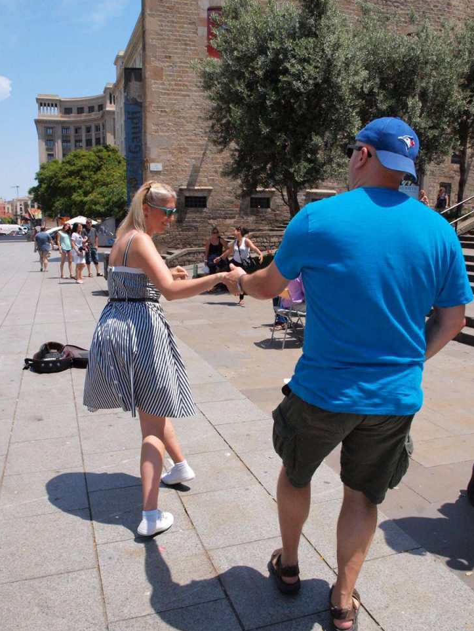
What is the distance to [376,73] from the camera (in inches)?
662

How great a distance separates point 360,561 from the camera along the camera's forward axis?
2111mm

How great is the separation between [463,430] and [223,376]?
8.35 feet

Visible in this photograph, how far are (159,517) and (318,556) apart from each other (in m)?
0.84

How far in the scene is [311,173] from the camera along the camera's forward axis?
15074 mm

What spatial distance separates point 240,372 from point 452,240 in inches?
173

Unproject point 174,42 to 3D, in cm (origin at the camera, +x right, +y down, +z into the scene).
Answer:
(-234, -1026, 2021)

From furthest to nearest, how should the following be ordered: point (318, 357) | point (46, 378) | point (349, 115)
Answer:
point (349, 115) > point (46, 378) > point (318, 357)

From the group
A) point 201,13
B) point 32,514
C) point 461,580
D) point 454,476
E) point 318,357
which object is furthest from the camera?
point 201,13

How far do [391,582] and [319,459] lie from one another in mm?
883

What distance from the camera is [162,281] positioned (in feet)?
8.53

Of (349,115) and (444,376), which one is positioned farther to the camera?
(349,115)

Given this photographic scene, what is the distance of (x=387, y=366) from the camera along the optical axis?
6.20 feet

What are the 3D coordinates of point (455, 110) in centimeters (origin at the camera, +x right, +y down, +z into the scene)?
(710, -669, 1743)

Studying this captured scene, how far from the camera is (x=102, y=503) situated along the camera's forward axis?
3.15m

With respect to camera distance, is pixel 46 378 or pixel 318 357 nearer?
pixel 318 357

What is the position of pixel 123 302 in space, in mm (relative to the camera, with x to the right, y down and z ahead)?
(-600, -67, 2836)

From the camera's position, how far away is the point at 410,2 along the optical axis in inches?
927

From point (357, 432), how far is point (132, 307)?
138cm

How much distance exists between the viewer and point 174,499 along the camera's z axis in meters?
3.20

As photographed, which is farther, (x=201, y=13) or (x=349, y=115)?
(x=201, y=13)

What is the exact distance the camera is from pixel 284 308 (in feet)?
25.8

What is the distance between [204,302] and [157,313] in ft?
30.3
